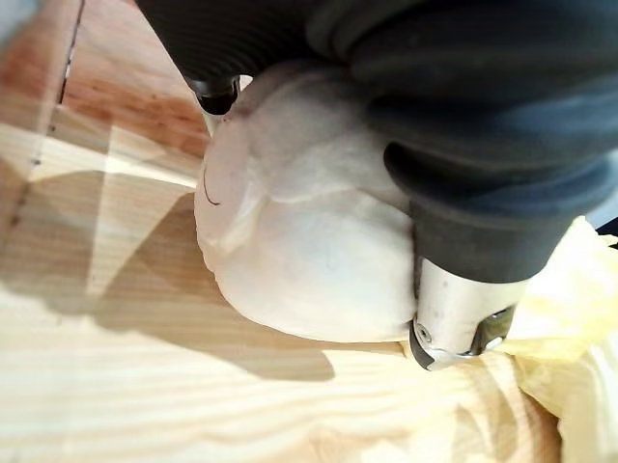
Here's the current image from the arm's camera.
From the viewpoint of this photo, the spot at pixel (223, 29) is 73mm away.
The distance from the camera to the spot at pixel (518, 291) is 77mm.
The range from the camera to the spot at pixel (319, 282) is 85mm.
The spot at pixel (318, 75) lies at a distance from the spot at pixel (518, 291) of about 77mm.
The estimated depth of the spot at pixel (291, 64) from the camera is 80mm.
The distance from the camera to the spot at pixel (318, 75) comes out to 76mm.
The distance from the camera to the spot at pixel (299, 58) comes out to 80mm.
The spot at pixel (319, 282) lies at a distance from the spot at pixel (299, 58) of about 62mm.
